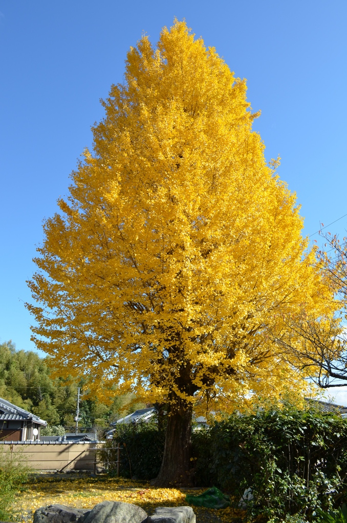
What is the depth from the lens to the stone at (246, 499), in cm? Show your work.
Edges: (250, 487), (240, 507)
Real size across the line of sight: about 35.9 cm
Apparent size = sqrt((250 - 240)^2 + (507 - 487)^2) = 22 px
Focal length: about 350 px
Depth = focal length * real size / apparent size = 350 * 35.9 / 22 = 571.1 cm
